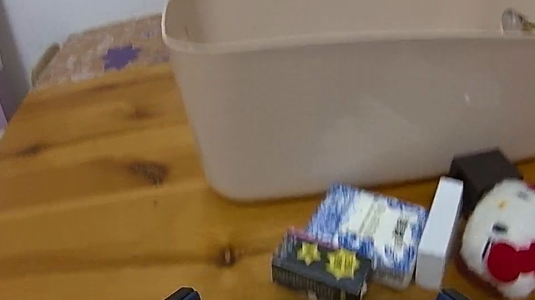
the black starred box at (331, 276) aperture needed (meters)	0.031
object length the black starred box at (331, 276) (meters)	0.052
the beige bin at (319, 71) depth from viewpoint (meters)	0.202
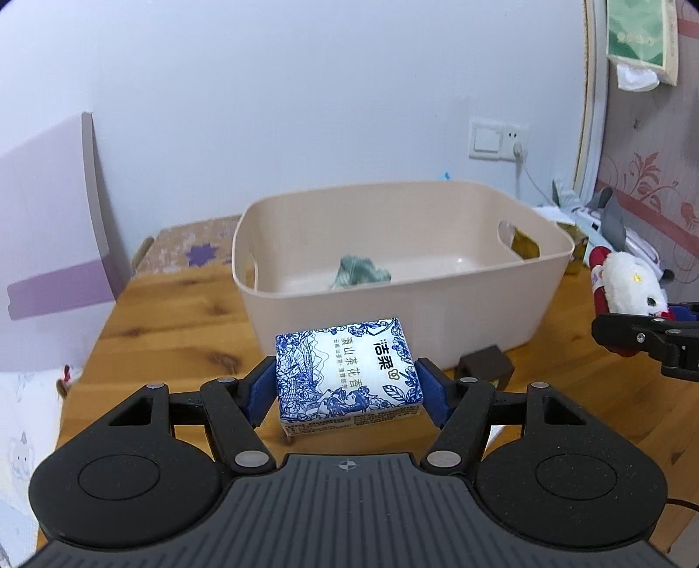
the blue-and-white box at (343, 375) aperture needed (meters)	0.059
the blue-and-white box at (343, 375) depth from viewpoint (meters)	0.135
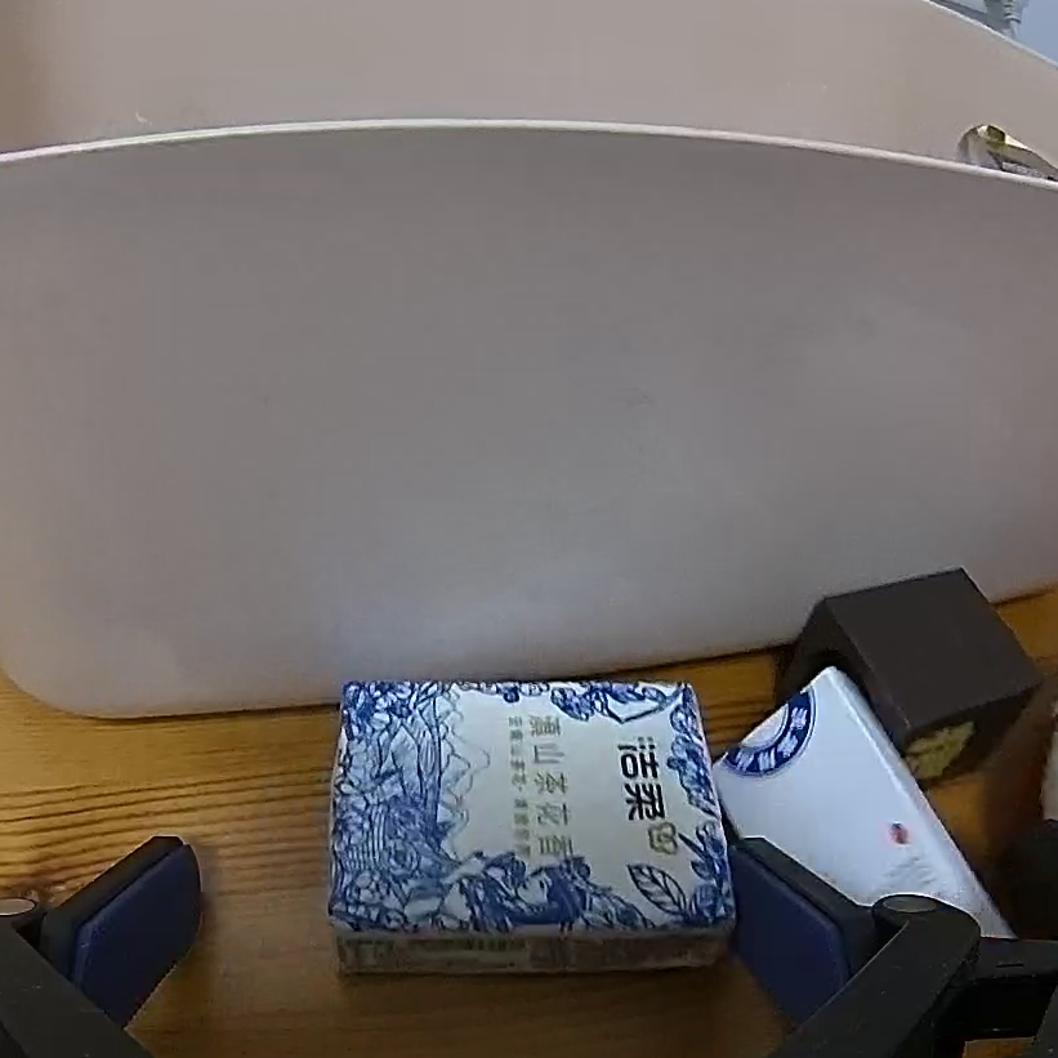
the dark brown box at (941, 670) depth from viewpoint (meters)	0.165
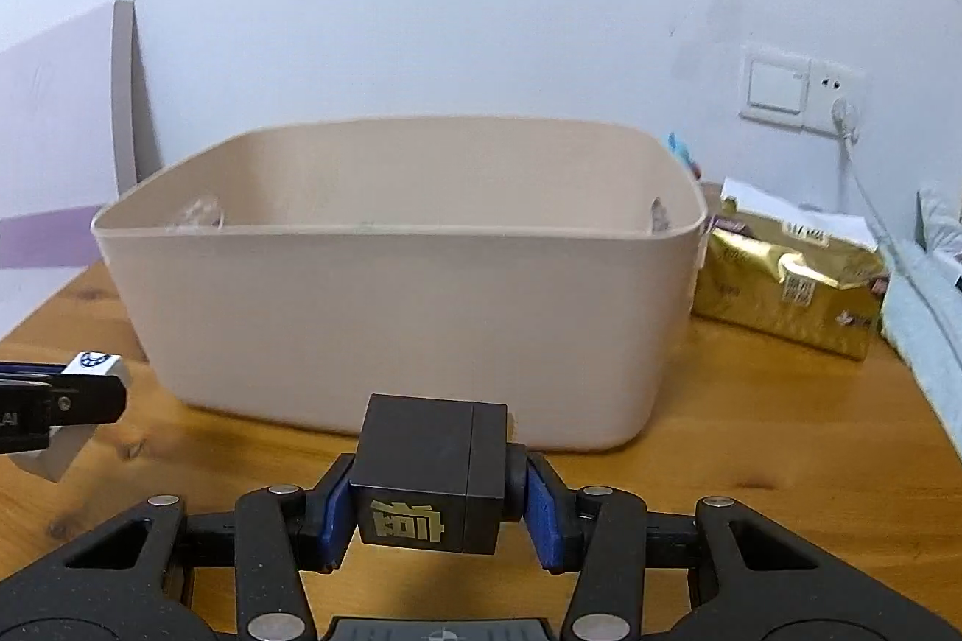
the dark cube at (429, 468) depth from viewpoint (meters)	0.123
